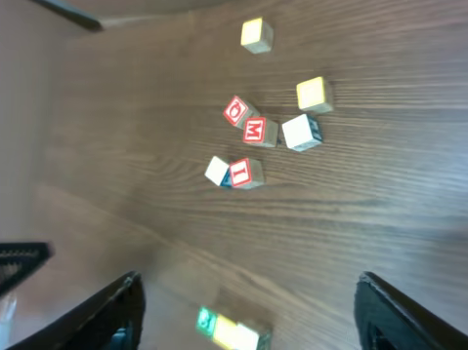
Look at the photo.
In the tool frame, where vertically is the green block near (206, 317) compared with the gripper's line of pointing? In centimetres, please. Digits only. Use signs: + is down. 25.1
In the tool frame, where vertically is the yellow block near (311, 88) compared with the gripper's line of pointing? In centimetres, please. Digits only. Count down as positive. -1.3
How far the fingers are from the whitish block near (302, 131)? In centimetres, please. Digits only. 26.7
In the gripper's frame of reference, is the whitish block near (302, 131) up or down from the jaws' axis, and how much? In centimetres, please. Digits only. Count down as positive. 3.0
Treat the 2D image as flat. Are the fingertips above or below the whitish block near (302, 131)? Below
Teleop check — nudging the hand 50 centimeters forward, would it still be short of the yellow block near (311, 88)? No
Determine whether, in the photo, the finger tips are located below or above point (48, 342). Above
